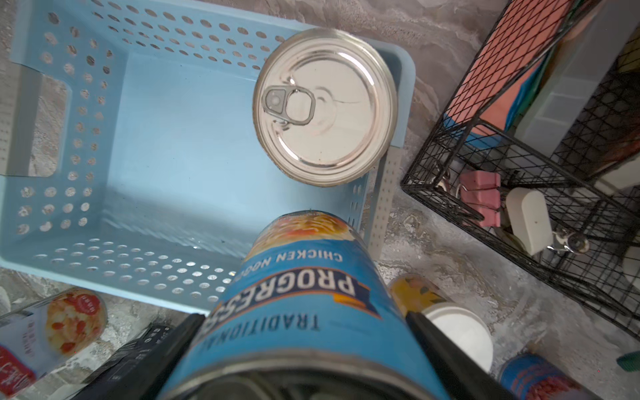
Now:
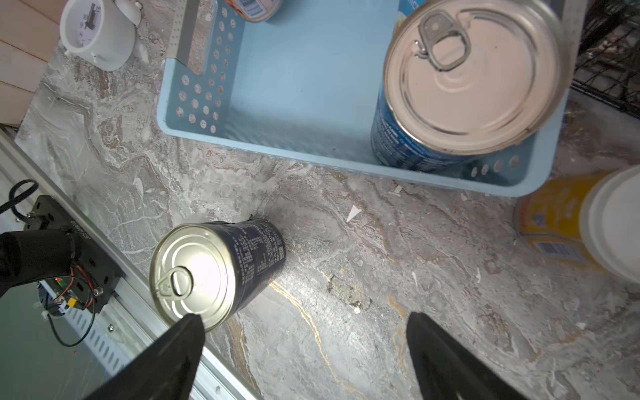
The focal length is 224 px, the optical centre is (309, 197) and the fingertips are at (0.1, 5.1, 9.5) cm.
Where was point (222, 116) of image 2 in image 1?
[96, 202]
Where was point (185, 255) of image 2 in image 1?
out of view
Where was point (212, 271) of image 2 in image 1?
out of view
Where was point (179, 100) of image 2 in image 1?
[19, 217]
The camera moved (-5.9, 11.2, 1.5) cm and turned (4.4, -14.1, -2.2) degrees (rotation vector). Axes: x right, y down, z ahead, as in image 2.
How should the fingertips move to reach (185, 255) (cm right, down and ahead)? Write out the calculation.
Match in image 1: out of view, so can't triangulate
Estimated depth ≈ 16.8 cm
Right of the camera ≈ -9.3 cm
Down from the camera ≈ 4.0 cm
Offset = (right, down, depth) - fingertips = (-9.3, 4.0, 16.8) - (0.1, 5.1, 9.5) = (-9.4, -1.1, 7.3) cm
Would the fingertips close on that exact spot? no
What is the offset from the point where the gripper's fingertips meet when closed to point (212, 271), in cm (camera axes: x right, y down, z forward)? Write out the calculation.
Match in image 1: out of view, so can't triangulate
Estimated depth ≈ 16.2 cm
Right of the camera ≈ -7.0 cm
Down from the camera ≈ 4.9 cm
Offset = (right, down, depth) - fingertips = (-7.0, 4.9, 16.2) - (0.1, 5.1, 9.5) = (-7.1, -0.2, 6.7) cm
Would the fingertips close on that exact spot? no
